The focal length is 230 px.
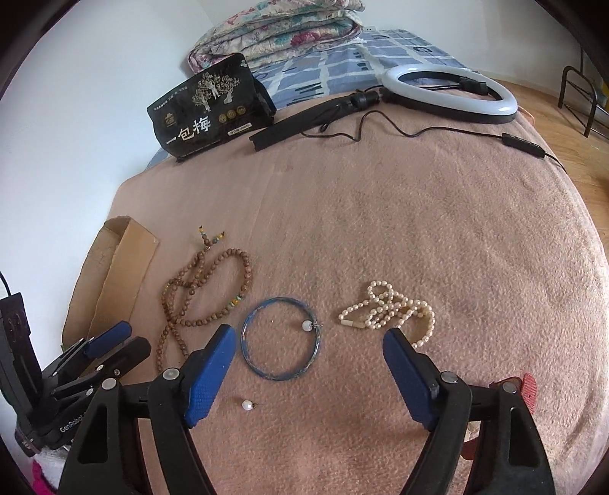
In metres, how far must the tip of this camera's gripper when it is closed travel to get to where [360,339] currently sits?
0.054

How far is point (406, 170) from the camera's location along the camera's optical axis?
0.714 feet

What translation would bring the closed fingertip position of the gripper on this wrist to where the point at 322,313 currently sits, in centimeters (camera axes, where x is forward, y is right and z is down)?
(5.2, 1.2, 0.2)

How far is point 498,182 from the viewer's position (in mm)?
173

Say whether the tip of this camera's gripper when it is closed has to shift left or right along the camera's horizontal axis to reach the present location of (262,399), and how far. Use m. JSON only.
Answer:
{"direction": "left", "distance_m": 0.036}

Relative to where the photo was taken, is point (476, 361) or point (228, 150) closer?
point (476, 361)

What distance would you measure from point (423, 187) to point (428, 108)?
0.535ft

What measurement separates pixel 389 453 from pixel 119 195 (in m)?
0.771

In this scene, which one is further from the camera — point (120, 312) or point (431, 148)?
point (120, 312)

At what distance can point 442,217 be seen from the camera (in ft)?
0.594

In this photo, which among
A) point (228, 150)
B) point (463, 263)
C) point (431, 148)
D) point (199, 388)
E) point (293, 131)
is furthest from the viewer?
point (228, 150)

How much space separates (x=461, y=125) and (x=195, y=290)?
398mm

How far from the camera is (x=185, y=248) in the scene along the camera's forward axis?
278mm

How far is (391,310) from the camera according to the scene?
0.532ft

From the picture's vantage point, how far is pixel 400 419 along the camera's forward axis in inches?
4.96

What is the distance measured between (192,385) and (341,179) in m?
0.233

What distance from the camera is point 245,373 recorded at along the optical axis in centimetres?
17.8

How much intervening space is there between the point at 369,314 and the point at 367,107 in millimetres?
311

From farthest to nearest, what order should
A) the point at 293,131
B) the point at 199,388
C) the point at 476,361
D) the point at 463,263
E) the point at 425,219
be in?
the point at 293,131 → the point at 425,219 → the point at 463,263 → the point at 476,361 → the point at 199,388

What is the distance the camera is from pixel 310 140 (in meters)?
0.294

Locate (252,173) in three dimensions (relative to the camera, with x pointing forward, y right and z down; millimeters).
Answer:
(300, -73, -125)

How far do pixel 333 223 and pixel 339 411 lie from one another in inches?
6.36

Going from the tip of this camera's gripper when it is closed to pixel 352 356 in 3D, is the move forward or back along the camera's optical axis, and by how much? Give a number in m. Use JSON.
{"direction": "forward", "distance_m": 0.029}

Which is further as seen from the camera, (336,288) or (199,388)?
(336,288)

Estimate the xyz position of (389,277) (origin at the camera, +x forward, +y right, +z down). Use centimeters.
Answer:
(17.6, 6.5, 1.1)

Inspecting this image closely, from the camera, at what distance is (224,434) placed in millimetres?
156

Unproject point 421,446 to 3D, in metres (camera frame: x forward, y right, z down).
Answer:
(0.110, 0.080, 0.126)
